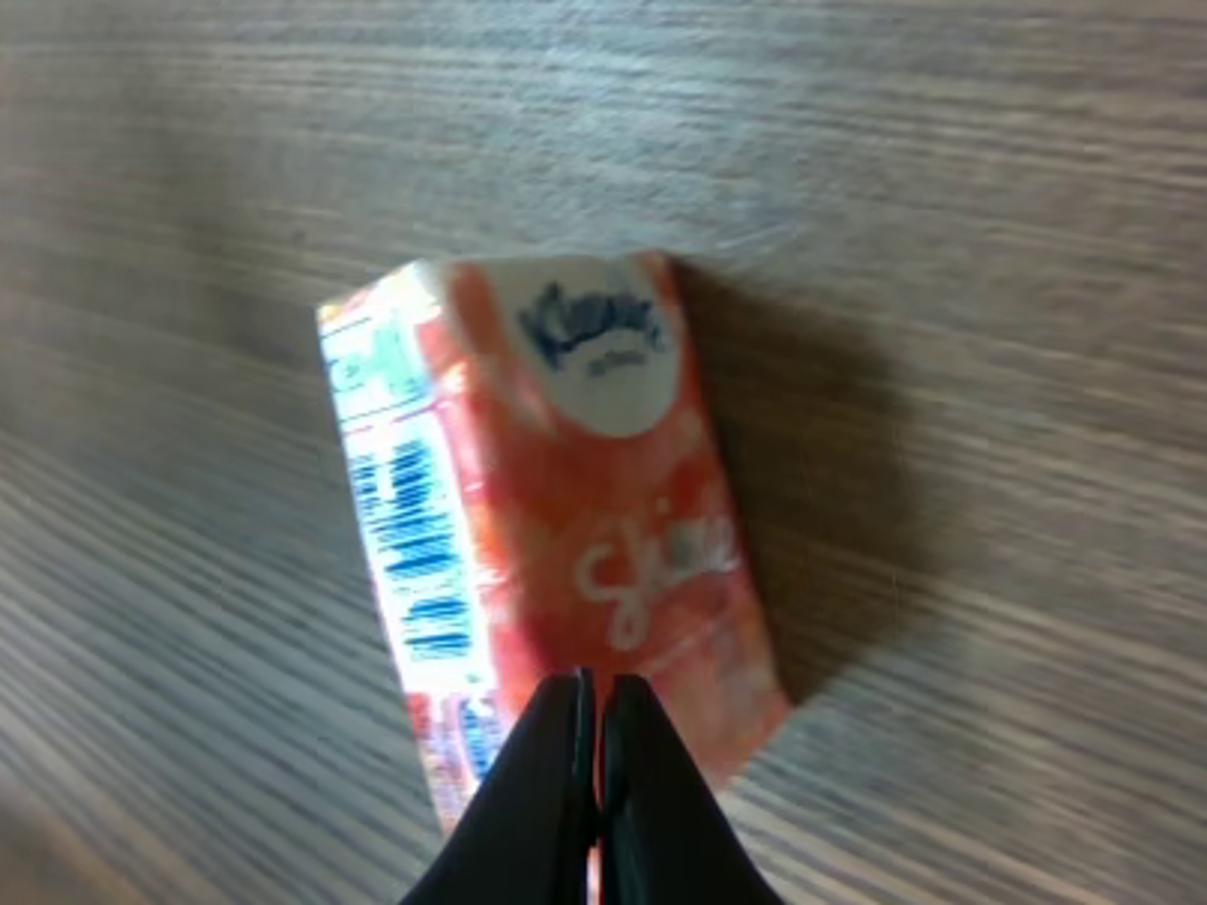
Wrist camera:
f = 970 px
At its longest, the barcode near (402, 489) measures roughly 26 mm.
